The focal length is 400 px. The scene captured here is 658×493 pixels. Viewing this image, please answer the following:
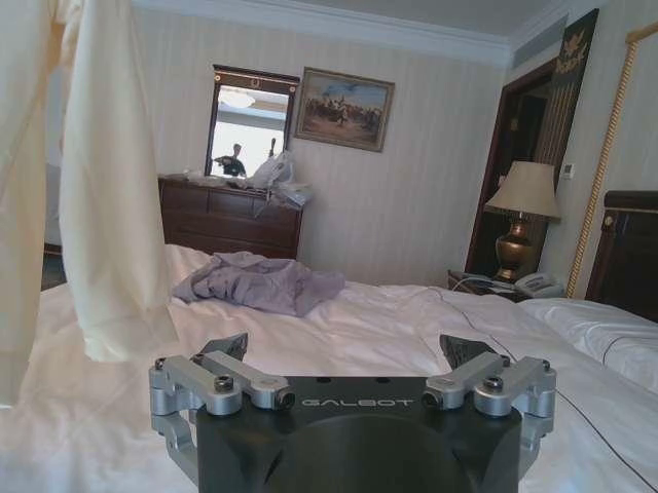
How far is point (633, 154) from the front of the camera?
189.3 centimetres

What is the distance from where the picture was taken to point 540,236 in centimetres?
252.4

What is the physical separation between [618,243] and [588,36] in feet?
4.451

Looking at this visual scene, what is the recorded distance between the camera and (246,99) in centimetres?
348.7

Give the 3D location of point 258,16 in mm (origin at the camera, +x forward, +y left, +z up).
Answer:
(3427, 566, 1995)

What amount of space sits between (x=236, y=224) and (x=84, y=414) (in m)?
2.690

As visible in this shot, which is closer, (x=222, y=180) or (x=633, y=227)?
(x=633, y=227)

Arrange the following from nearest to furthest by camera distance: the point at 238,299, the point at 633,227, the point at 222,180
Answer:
the point at 238,299 → the point at 633,227 → the point at 222,180

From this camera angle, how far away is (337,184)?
11.984 ft

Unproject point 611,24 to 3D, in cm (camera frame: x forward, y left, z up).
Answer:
(220.4, -158.0, 124.3)

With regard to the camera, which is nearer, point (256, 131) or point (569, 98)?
point (569, 98)

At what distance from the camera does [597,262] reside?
193.0 cm

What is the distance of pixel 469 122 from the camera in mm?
3565

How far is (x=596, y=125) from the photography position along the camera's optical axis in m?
2.184

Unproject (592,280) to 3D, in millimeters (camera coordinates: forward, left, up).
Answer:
(1941, -1303, -155)

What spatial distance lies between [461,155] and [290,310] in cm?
294.2

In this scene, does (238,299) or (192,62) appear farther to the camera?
(192,62)

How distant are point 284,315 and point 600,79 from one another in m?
2.257

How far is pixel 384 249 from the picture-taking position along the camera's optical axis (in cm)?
374.5

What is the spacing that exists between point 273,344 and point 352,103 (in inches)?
118.53

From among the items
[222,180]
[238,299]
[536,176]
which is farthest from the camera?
[222,180]

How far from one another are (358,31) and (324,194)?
1430 mm

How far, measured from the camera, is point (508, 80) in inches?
135.54
